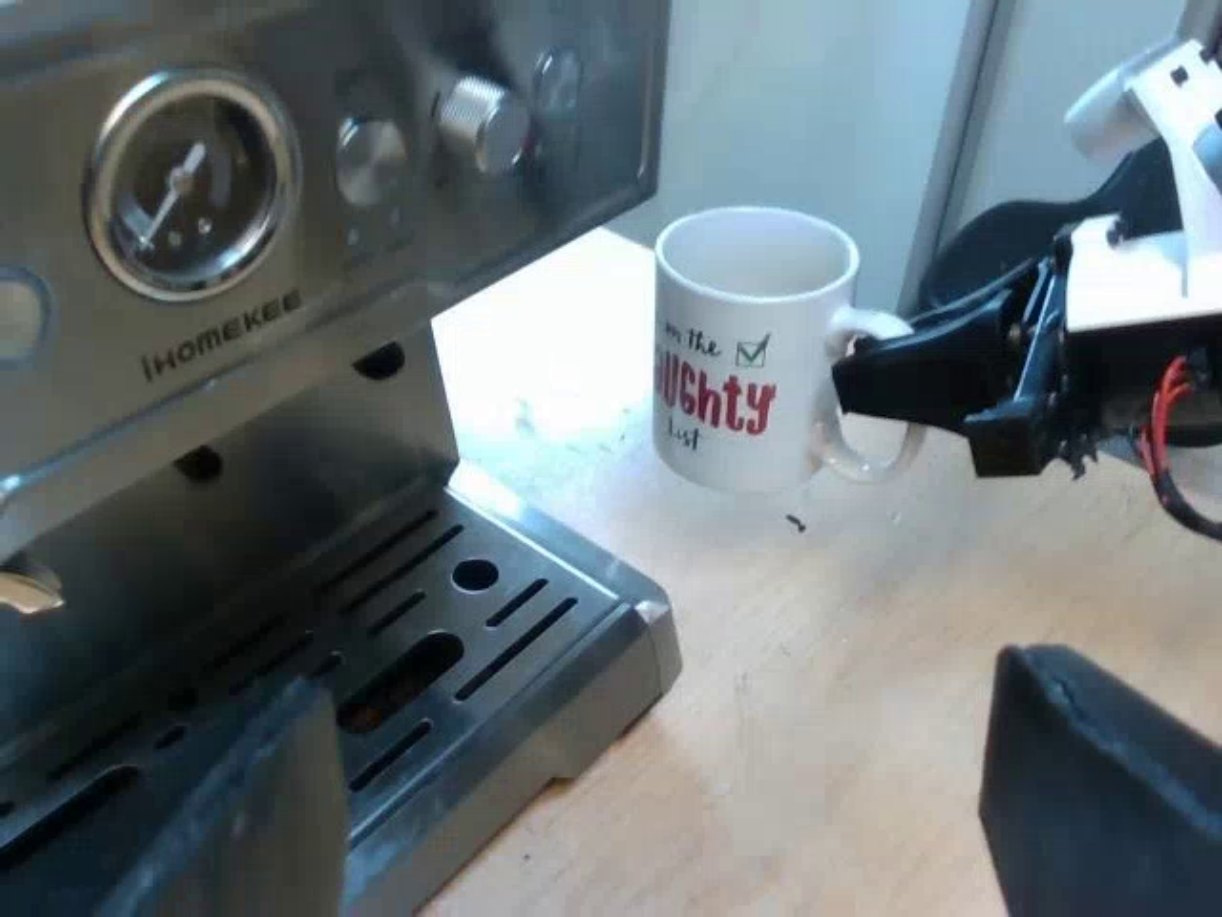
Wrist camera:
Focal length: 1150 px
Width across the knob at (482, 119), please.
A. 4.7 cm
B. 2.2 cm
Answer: B. 2.2 cm
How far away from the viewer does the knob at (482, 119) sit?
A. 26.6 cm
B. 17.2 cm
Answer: A. 26.6 cm
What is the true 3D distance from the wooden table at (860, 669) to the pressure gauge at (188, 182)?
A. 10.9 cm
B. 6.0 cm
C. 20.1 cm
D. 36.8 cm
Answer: D. 36.8 cm
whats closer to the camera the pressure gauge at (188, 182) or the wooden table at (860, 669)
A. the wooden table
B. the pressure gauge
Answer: B. the pressure gauge
